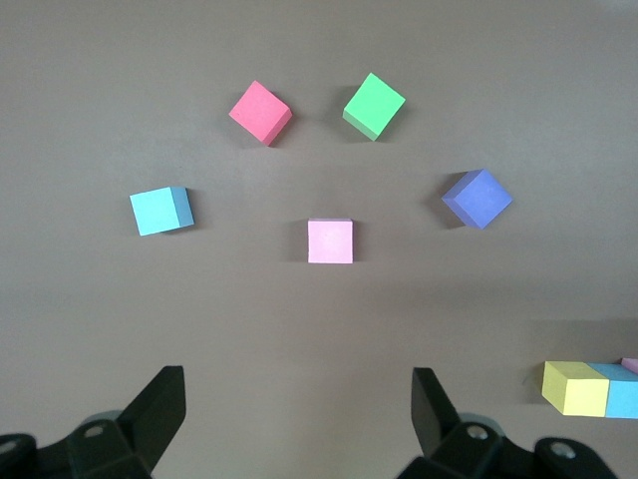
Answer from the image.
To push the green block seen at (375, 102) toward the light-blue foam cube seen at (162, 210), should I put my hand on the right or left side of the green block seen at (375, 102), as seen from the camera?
Right.

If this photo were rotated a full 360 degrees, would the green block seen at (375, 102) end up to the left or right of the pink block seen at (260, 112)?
Right.

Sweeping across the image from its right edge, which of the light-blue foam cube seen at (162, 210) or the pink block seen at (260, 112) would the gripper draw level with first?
The pink block.

